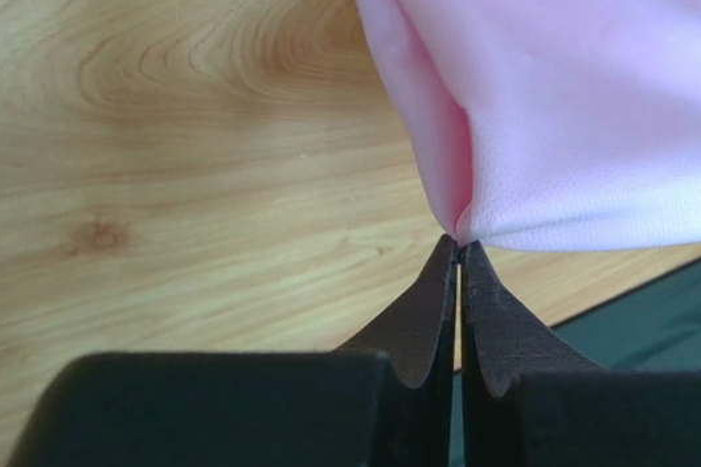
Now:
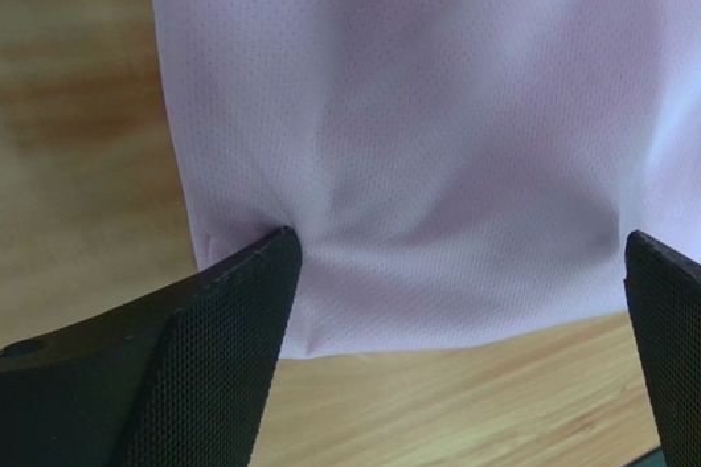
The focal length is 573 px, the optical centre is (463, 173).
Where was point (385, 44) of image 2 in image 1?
out of view
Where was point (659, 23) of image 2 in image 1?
out of view
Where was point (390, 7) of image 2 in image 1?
out of view
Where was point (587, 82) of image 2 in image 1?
out of view
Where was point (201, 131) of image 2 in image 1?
out of view
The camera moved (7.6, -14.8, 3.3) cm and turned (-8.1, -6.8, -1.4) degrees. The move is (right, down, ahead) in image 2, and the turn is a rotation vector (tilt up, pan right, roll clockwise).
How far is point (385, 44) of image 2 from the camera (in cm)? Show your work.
Match in image 1: out of view, so can't triangulate
Depth ~ 13.5 cm
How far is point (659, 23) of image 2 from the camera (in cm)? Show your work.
Match in image 1: out of view, so can't triangulate
Depth ~ 16.6 cm
